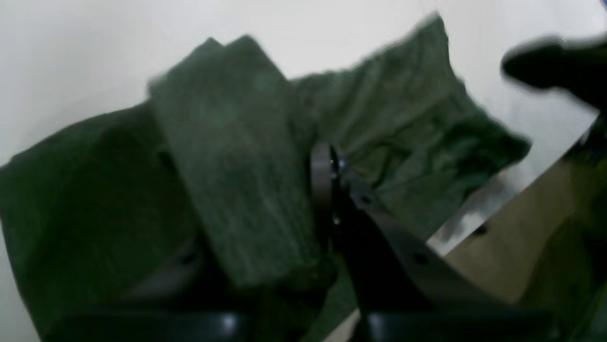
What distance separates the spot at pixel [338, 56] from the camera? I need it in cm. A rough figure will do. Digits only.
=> 23
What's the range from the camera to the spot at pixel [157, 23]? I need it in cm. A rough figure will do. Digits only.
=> 19
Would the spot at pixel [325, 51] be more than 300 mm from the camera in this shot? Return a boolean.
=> false
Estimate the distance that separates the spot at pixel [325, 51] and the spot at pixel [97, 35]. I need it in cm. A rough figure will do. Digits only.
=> 17
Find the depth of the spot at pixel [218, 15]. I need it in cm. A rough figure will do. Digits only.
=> 20
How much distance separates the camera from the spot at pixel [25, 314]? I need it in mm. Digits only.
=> 143
